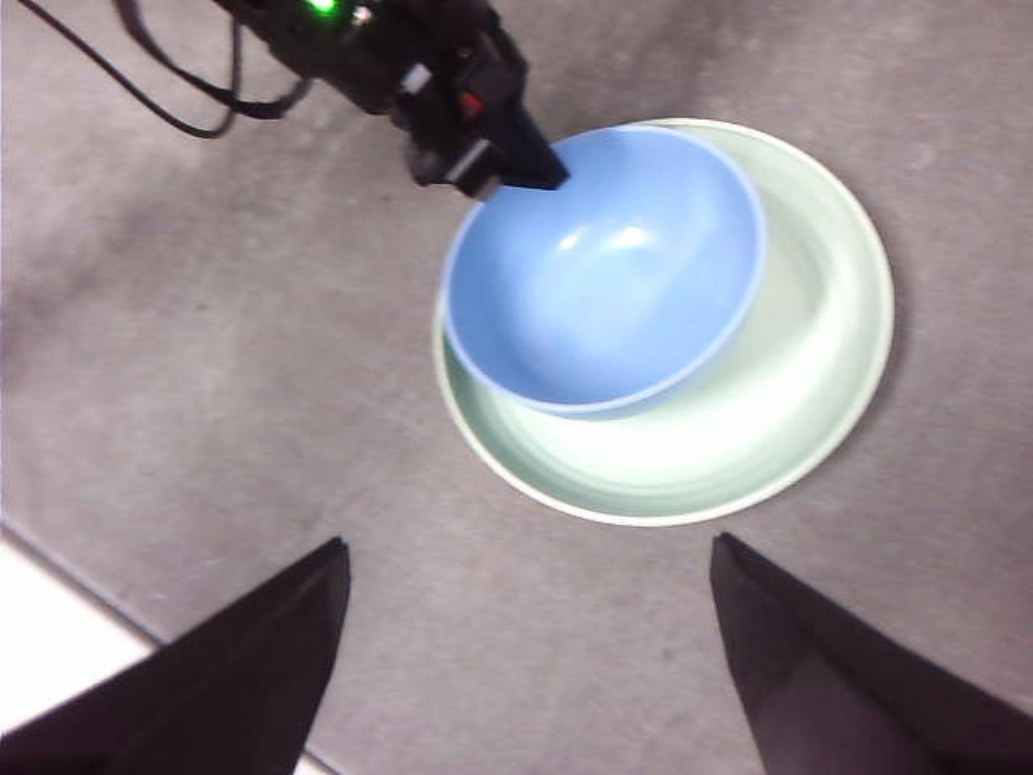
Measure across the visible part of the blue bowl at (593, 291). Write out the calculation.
Actual size ≈ 14.1 cm
Edge pixels: (475, 375), (740, 171)
Apparent size = sqrt((740 - 475)^2 + (375 - 171)^2) = 334 px
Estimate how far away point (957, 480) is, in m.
0.296
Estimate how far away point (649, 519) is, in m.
0.303
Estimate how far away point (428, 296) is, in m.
0.388
